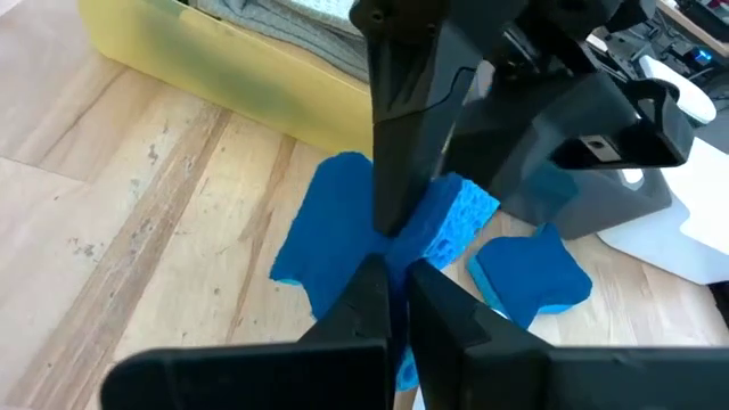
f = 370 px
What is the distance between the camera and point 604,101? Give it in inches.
5
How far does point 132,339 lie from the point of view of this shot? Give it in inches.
7
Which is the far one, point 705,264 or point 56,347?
point 705,264
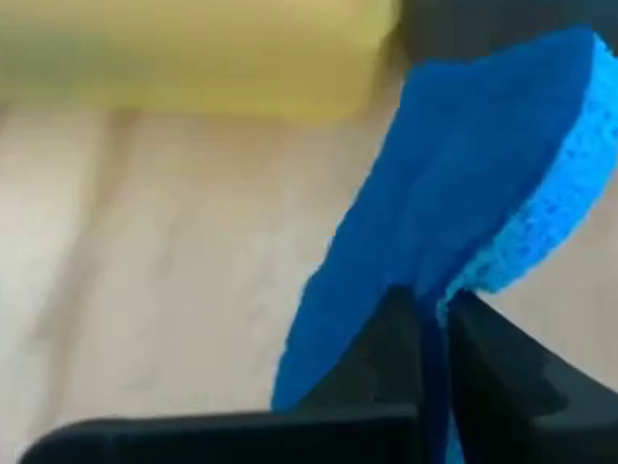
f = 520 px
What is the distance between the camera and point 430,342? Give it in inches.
3
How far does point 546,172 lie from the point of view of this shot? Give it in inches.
3
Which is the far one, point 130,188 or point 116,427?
point 130,188
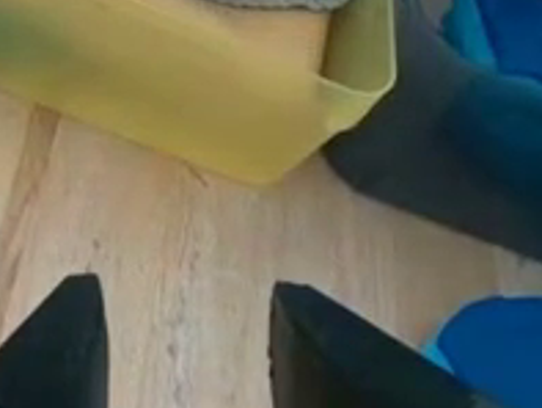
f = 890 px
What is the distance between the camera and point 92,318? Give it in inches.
4
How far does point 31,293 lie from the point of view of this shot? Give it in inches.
11
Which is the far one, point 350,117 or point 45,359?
point 350,117
